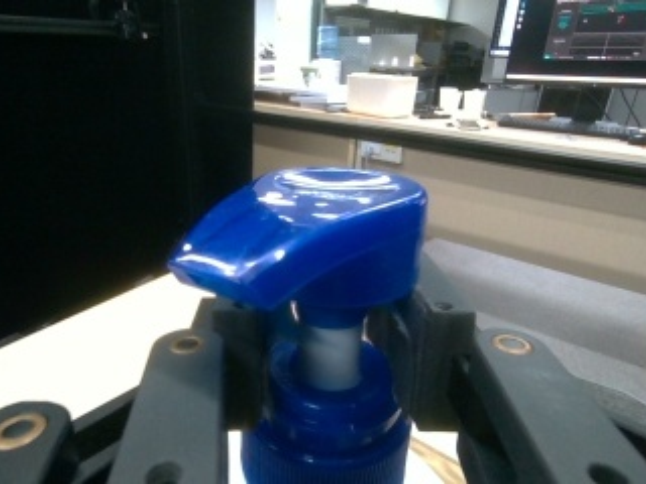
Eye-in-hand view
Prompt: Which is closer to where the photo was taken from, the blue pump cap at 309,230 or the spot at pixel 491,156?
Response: The blue pump cap at 309,230

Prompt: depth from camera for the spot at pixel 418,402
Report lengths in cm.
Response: 8.1 centimeters

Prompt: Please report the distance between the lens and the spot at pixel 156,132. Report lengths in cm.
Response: 152.3 centimeters

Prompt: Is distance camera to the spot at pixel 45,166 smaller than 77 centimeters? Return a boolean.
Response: False

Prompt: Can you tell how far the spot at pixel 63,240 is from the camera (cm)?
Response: 135.3 centimeters

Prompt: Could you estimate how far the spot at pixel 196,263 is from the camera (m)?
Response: 0.063 meters

